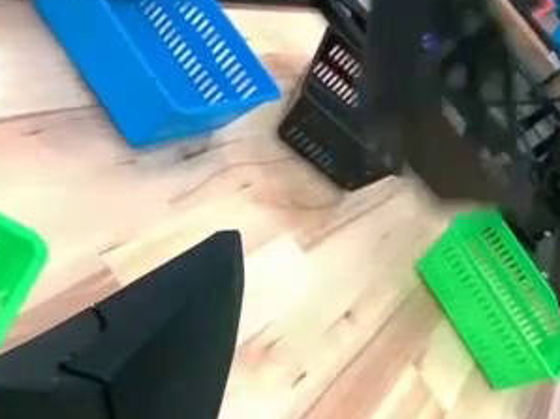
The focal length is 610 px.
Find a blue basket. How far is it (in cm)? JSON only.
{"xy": [134, 66], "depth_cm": 36.0}
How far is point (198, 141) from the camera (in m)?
0.440
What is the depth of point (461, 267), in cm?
52.0
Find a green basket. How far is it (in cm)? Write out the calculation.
Location: (489, 286)
Opposite edges: (449, 226), (547, 378)
Apparent size = √((547 - 449)² + (378 - 226)²) = 181 px
Real size ≈ 14.3 cm
Depth = focal length × real size / apparent size = 610 × 14.3 / 181 = 48.2 cm
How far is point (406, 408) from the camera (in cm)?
42.1
